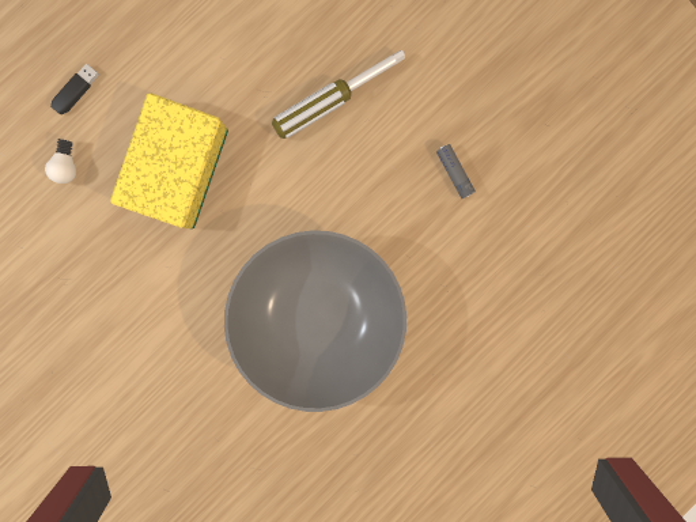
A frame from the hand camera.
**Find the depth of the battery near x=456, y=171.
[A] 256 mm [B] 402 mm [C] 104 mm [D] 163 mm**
B

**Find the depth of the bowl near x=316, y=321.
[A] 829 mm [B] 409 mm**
B

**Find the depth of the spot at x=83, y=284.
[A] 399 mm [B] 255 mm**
A

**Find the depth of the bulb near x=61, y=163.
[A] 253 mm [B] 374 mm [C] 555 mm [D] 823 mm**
B

